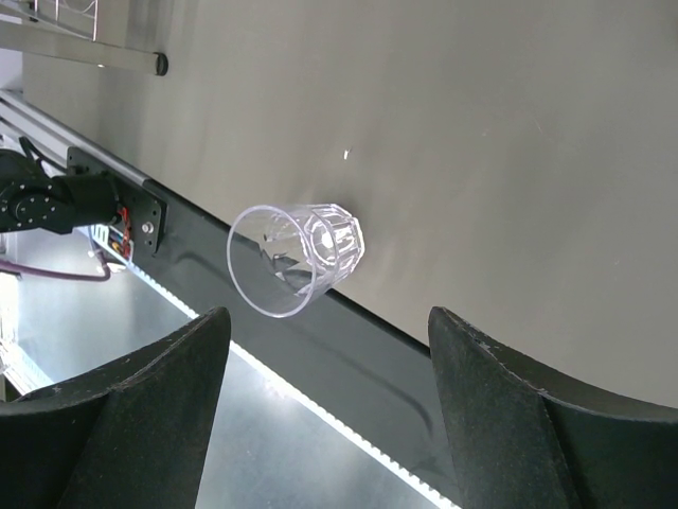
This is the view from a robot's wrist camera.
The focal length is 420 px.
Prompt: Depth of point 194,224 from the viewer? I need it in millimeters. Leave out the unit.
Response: 466

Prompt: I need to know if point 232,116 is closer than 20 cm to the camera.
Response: nope

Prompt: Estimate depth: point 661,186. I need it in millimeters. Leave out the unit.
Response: 247

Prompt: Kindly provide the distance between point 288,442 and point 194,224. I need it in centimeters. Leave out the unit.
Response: 26.5

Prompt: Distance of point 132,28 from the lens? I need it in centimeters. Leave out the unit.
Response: 45.4

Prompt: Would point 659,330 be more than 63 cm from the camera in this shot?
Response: nope

